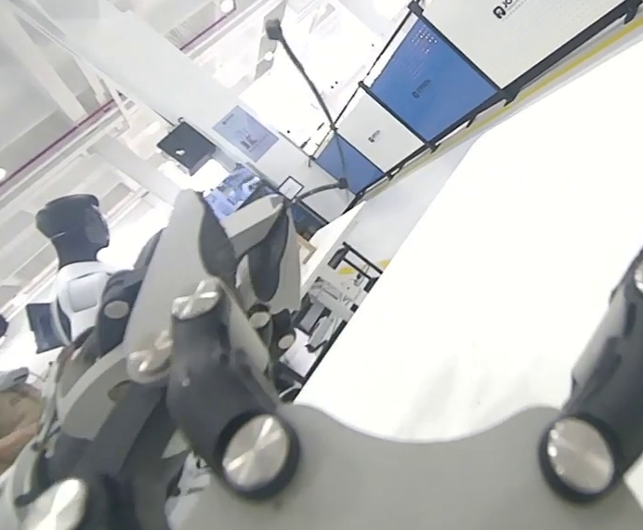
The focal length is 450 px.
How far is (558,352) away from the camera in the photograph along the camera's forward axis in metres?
0.240

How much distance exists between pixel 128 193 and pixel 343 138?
4324 millimetres

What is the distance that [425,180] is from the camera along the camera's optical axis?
133.64 inches

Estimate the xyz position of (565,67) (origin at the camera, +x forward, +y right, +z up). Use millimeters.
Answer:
(2238, 1583, 1271)

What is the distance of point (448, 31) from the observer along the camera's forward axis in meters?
2.723

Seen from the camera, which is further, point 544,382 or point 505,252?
point 505,252

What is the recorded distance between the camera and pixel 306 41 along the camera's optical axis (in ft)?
24.057

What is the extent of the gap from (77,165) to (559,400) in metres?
8.674

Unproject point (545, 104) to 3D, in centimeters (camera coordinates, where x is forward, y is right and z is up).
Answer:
(49.5, 31.1, 21.9)

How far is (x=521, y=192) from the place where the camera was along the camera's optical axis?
0.402 meters

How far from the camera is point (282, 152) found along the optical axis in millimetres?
5811

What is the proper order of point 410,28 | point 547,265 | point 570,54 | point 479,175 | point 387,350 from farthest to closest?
1. point 410,28
2. point 570,54
3. point 479,175
4. point 387,350
5. point 547,265

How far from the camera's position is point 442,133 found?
12.357ft

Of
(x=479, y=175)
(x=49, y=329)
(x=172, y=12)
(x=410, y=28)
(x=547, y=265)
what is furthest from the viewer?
(x=172, y=12)

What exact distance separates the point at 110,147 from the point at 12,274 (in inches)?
84.20

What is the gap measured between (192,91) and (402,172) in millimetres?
3151

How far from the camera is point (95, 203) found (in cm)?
184.7

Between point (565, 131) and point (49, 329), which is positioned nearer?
point (565, 131)

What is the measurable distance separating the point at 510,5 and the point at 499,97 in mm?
846

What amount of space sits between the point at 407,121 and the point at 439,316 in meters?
3.937

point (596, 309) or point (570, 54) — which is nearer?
point (596, 309)

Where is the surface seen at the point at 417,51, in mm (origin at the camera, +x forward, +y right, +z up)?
(3081, 783, 1747)

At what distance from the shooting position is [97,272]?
1.719 meters
